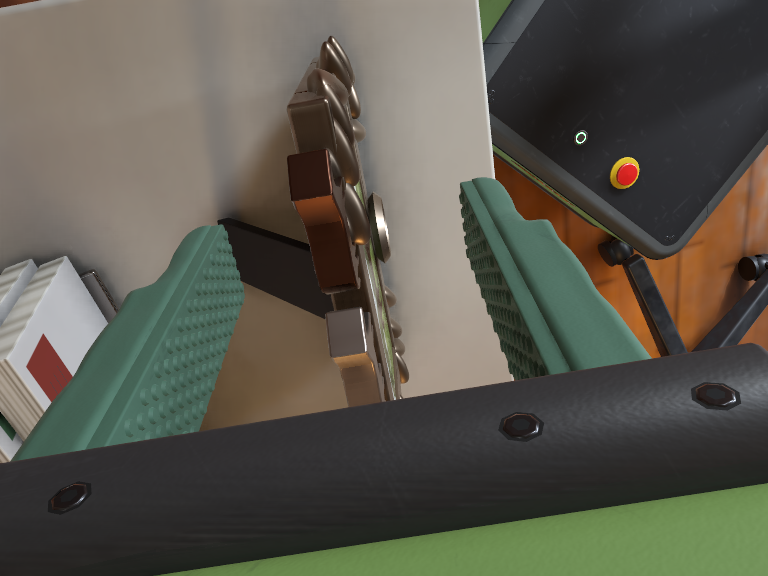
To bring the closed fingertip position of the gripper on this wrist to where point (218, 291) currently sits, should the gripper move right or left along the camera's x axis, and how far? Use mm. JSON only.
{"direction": "left", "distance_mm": 32}

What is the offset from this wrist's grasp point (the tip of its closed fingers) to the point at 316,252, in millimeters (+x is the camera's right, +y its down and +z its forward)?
(-14, 1, 42)

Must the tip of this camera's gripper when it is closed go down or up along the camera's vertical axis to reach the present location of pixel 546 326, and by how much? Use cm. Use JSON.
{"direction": "down", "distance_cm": 2.0}

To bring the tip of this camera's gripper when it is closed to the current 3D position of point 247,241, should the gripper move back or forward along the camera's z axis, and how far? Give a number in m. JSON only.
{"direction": "forward", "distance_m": 0.179}

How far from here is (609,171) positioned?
94.2 centimetres

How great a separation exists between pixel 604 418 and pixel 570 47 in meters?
0.88

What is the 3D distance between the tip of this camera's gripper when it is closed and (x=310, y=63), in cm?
18.1

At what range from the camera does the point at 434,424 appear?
0.234ft

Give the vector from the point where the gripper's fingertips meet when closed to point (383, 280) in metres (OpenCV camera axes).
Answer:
(0.010, 0.009, 0.222)

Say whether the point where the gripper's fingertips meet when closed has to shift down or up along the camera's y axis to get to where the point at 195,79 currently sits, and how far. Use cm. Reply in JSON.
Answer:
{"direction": "up", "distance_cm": 10.1}

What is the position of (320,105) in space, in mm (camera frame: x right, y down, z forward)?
(-23, -66, 230)

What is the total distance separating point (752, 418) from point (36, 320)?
12.17 inches

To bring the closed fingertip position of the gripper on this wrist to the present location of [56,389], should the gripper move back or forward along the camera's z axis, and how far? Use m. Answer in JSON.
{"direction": "forward", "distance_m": 0.107}

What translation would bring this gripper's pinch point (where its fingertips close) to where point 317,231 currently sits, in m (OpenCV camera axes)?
(-0.013, -0.006, 0.038)

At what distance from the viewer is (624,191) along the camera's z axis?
3.155 ft

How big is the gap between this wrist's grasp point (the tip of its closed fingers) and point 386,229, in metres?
0.22

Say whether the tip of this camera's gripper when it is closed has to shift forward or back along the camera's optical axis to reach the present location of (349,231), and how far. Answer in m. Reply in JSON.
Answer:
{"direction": "forward", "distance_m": 0.051}

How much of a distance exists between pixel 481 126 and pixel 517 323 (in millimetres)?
309

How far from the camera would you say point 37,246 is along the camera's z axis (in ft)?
1.20

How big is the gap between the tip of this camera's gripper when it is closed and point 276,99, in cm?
20.9
